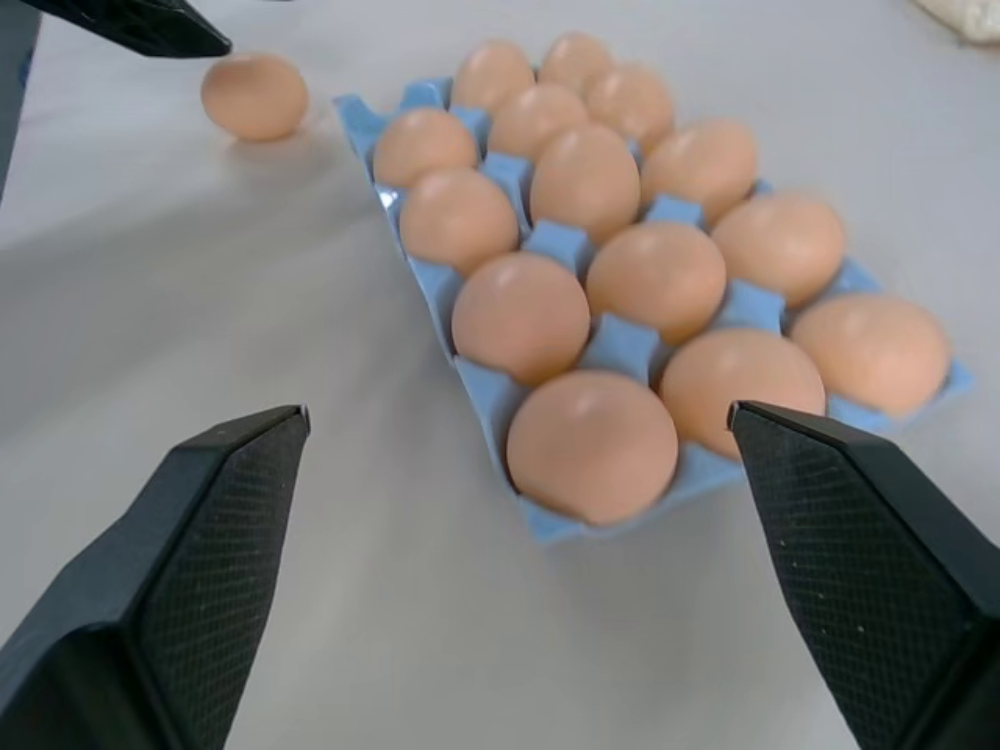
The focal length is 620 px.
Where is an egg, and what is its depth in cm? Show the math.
Position in the image: (591, 438)
Opposite edges: (514, 415), (672, 474)
Size in the image = √((672 - 514)² + (474 - 415)²) = 169 px
Real size ≈ 4.4 cm
Distance = focal length × real size / size in the image = 620 × 4.4 / 169 = 16.1 cm
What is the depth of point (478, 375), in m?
0.180
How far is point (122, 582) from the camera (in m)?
0.057
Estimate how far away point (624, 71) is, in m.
0.270
